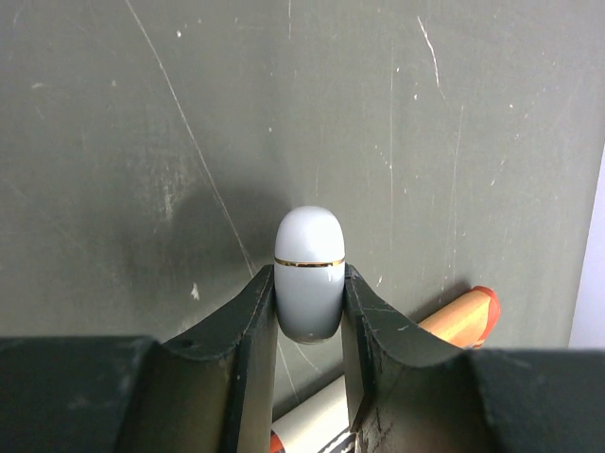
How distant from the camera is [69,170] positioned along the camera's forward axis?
106 millimetres

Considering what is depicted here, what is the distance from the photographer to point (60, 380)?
3.2cm

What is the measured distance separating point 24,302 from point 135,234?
3.5 centimetres

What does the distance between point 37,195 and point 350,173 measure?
0.416ft

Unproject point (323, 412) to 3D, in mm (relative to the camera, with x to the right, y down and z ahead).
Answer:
(8, 91, 179)

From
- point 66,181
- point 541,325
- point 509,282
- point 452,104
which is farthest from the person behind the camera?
point 541,325

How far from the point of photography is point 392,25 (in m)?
0.183

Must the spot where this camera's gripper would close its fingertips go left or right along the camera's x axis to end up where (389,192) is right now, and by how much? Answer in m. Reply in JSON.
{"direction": "right", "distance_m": 0.045}

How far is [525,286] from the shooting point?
0.389 m

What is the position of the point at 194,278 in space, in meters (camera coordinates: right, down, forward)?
(-0.042, 0.019, 0.138)

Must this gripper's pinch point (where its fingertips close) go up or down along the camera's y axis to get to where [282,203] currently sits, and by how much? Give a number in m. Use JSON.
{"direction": "up", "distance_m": 0.029}

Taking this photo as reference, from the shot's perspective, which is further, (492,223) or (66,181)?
(492,223)

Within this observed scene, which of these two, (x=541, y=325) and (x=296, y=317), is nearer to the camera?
(x=296, y=317)

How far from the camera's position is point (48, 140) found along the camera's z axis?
0.332ft

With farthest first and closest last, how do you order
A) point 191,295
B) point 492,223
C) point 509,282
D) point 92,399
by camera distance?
point 509,282 → point 492,223 → point 191,295 → point 92,399

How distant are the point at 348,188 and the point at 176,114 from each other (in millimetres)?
90

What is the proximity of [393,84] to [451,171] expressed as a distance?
0.083 meters

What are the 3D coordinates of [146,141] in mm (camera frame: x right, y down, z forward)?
(-52, -28, 118)

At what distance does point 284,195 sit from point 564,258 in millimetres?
464

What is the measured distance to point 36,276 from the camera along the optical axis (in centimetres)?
10.5

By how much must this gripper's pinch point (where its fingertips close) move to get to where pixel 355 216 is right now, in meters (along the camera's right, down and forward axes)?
(0.024, -0.025, 0.041)

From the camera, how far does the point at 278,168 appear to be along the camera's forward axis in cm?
15.3

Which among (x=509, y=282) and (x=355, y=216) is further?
(x=509, y=282)

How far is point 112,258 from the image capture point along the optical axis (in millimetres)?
117

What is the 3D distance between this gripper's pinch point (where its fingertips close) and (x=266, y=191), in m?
0.038

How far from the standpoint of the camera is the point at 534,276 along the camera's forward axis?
1.317 ft

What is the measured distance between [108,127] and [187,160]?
0.026 meters
